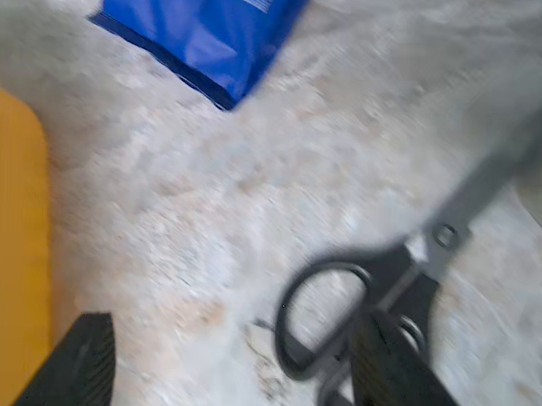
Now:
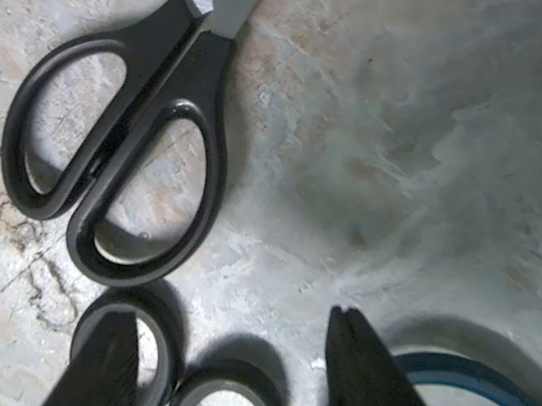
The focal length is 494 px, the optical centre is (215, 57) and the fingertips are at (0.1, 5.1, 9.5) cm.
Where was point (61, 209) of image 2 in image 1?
[308, 377]
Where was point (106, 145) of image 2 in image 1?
[346, 338]
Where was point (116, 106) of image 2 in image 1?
[357, 313]
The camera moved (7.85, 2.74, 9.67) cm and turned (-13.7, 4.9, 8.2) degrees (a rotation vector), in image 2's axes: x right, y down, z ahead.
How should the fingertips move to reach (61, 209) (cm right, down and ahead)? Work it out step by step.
Match in image 1: (308, 377)
Lens distortion: small
Corrected for the turn = (308, 377) rotated by (13.7, -4.9, -8.2) degrees = (288, 215)
Disparity in x = 288 − 61 = 227 px
Pixels from centre = 288 − 215 = 73 px
Depth = (focal length × move right − pixels from centre × move ahead) / disparity = (494 × 7.85 − 73 × 9.67) / 227 = (3877.9 − 705.91) / 227 = 3171.99 / 227 = 14.0 cm
Right of the camera ≈ -4.4 cm
Down from the camera ≈ 4.0 cm
Offset = (right, down, depth) − fingertips = (-4.4, 4.0, 14.0) − (0.1, 5.1, 9.5) = (-4.5, -1.1, 4.5) cm
If I closed now, would that point be between the fingertips? no
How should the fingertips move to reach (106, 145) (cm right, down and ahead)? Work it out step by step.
Match in image 1: (346, 338)
Lens distortion: small
Corrected for the turn = (346, 338) rotated by (13.7, -4.9, -8.2) degrees = (318, 179)
Disparity in x = 318 − 106 = 212 px
Pixels from centre = 318 − 215 = 103 px
Depth = (focal length × move right − pixels from centre × move ahead) / disparity = (494 × 7.85 − 103 × 9.67) / 212 = (3877.9 − 996.01) / 212 = 2881.89 / 212 = 13.6 cm
Right of the camera ≈ -3.0 cm
Down from the camera ≈ 2.2 cm
Offset = (right, down, depth) − fingertips = (-3.0, 2.2, 13.6) − (0.1, 5.1, 9.5) = (-3.1, -2.9, 4.1) cm
If I closed now, would that point be between the fingertips? no
